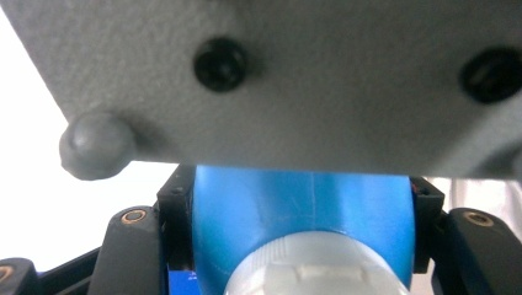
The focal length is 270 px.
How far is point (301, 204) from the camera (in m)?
0.066
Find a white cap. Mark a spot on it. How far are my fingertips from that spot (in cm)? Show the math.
Where the fingertips would meet: pixel (283, 165), depth ≈ 11.4 cm
White cap: pixel (310, 262), depth ≈ 5.5 cm
Forward = object depth − fingertip depth = 5.5 − 11.4 = -5.9 cm
Right of the fingertips ≈ 0.1 cm
Down from the fingertips ≈ 1.6 cm
Distance = √(forward² + right² + down²) = √((-5.9)² + 0.1² + 1.6²) = 6.1 cm
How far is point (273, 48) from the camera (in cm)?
4.3
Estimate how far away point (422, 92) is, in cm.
4.5
